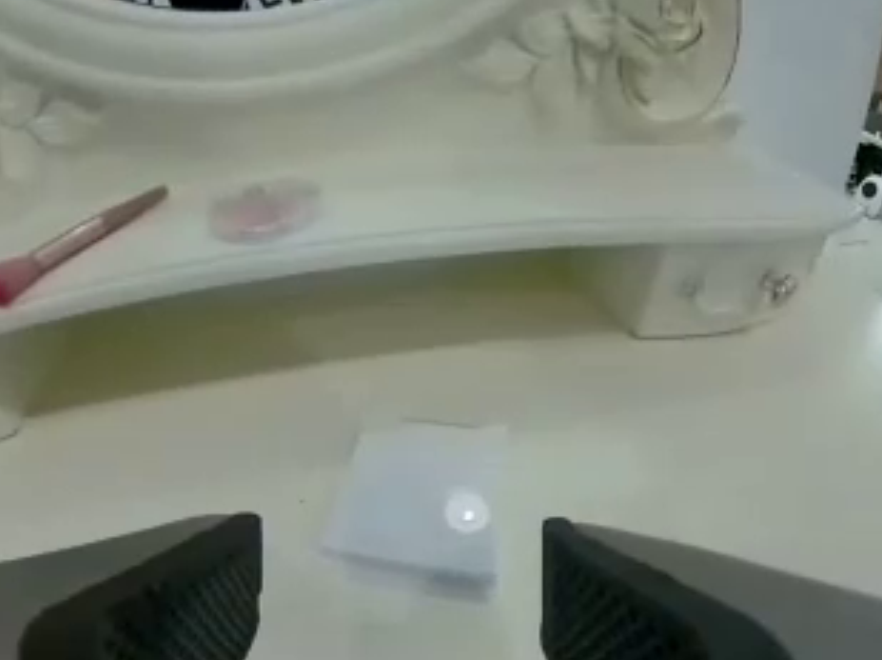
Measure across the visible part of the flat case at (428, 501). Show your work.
Actual span ≈ 6.7 cm
Edge pixels: (337, 496), (491, 506)
Apparent span = √((491 − 337)² + (506 − 496)²) = 154 px
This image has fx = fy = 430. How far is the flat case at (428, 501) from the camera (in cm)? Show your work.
Distance from the camera = focal length × actual span / apparent span = 430 × 6.7 / 154 = 18.7 cm
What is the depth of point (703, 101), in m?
0.273
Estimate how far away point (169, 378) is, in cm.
24.5
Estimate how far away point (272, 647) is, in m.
0.130
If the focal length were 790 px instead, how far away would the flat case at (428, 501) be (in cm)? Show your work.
Distance from the camera = focal length × actual span / apparent span = 790 × 6.7 / 154 = 34.4 cm
